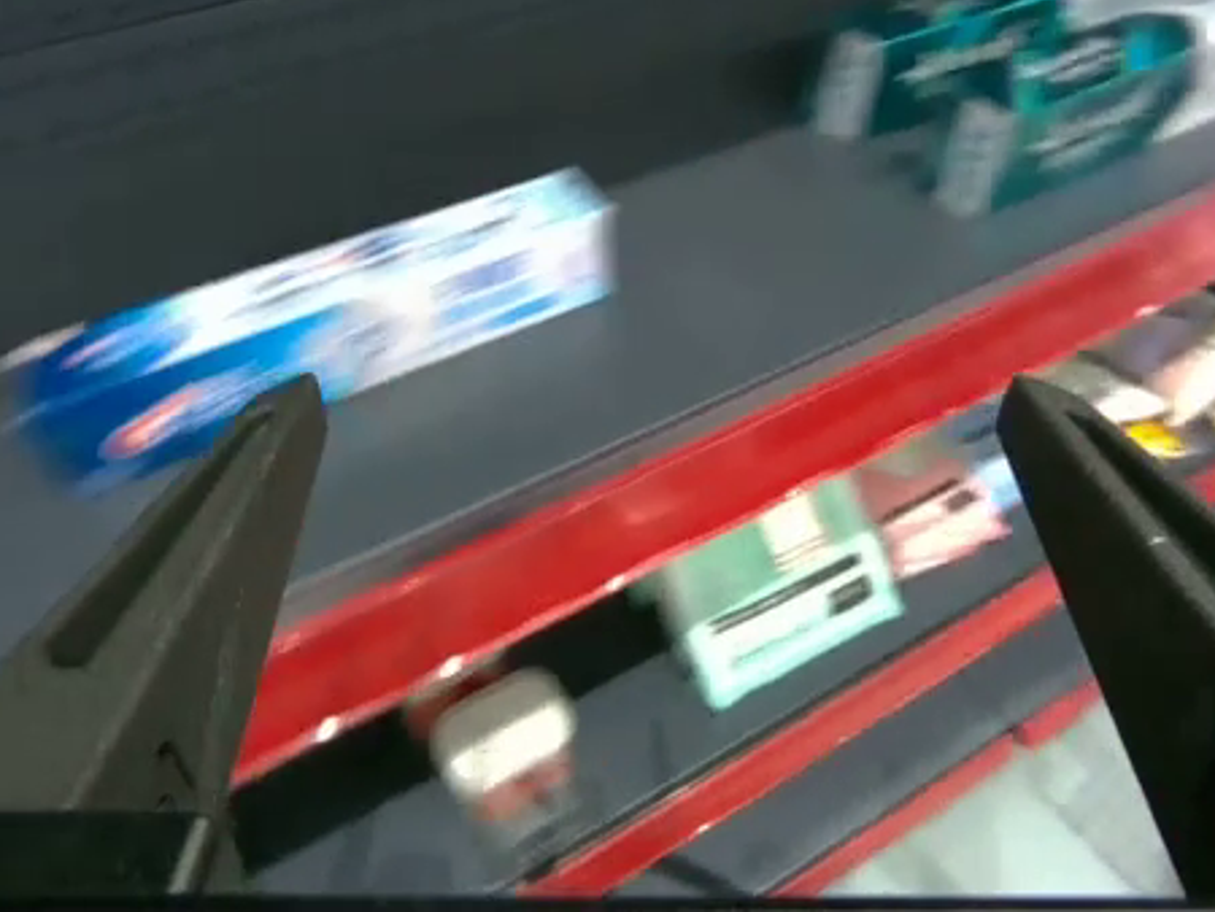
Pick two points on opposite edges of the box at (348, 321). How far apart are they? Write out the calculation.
Physical span ≈ 21.3 cm
Edge pixels: (23, 428), (608, 236)
Apparent span = √((608 − 23)² + (428 − 236)²) = 616 px
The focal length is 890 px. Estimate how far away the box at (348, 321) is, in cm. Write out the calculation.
Distance = focal length × physical span ÷ apparent span = 890 × 21.3 ÷ 616 = 30.8 cm
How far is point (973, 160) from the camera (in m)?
0.36
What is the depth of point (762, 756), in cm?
67.0
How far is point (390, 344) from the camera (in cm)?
32.5
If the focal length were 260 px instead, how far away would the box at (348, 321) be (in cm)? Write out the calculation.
Distance = focal length × physical span ÷ apparent span = 260 × 21.3 ÷ 616 = 9.0 cm
